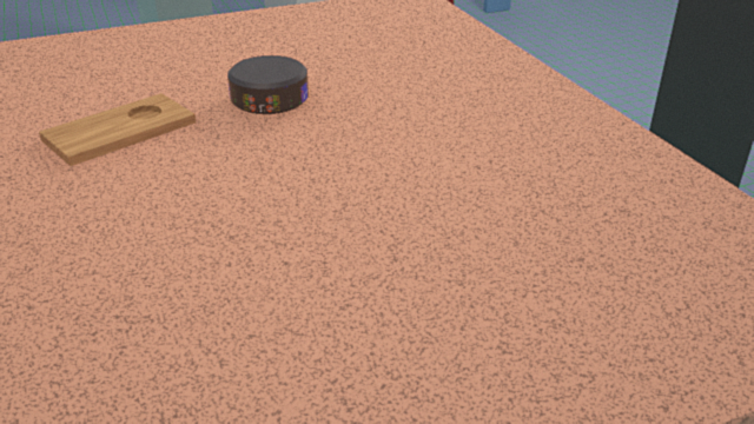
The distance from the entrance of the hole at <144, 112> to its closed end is 7 millimeters.
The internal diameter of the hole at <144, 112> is 34 millimeters.
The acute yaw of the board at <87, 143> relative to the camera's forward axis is 47°.
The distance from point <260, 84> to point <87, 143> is 177 millimeters.
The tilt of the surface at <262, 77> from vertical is 90°.
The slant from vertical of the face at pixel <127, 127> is 90°.
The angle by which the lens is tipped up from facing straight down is 56°.
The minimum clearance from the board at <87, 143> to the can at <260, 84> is 47 millimeters.
